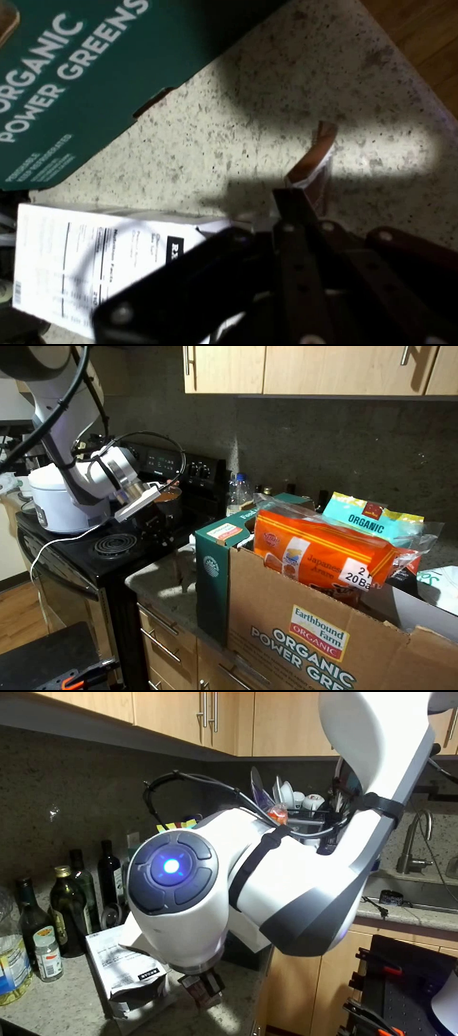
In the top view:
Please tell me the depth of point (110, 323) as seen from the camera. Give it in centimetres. I'd estimate 8.2 centimetres.
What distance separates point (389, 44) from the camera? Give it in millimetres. It's 275 millimetres away.
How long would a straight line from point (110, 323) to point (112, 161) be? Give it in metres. roughly 0.365 metres
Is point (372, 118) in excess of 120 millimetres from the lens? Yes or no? yes
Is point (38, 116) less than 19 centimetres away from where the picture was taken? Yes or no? no
